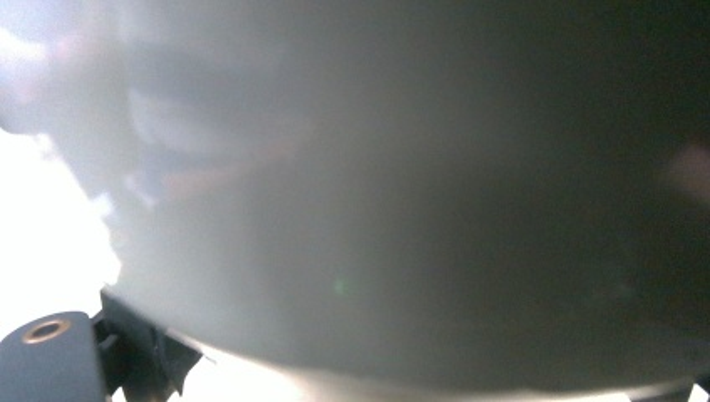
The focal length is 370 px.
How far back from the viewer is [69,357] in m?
0.06
